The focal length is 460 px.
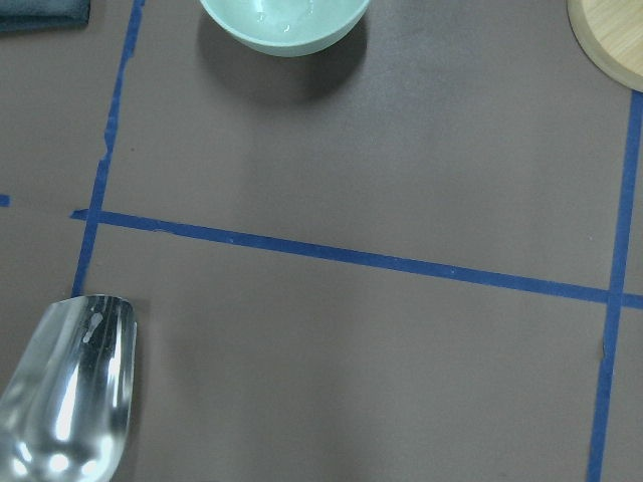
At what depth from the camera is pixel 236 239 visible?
362 mm

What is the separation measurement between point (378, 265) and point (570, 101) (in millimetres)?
194

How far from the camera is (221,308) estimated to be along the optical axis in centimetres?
35.8

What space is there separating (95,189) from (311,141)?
17.7 cm

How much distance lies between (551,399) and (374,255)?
165 mm

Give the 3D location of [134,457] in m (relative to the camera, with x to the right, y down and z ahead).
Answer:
(-0.145, 0.168, 0.356)

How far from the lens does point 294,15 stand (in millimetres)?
371

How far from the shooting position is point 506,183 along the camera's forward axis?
0.353 metres

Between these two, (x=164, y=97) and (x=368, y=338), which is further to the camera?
(x=164, y=97)

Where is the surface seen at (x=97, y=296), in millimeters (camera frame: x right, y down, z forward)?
(-172, 44, 355)

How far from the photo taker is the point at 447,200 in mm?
355

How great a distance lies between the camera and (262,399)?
35.1 centimetres

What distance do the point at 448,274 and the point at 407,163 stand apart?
0.091 metres

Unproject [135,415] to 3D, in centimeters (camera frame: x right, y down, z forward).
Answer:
(-14.5, 13.6, 35.9)

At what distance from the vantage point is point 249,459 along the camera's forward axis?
0.348 m

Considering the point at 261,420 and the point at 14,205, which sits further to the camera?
the point at 14,205

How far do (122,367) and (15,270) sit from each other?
0.123 meters

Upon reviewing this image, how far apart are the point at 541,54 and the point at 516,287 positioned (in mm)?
182

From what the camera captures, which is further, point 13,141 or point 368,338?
point 13,141

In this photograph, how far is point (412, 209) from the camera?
0.356 meters

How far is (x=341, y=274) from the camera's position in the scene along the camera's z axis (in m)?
0.355
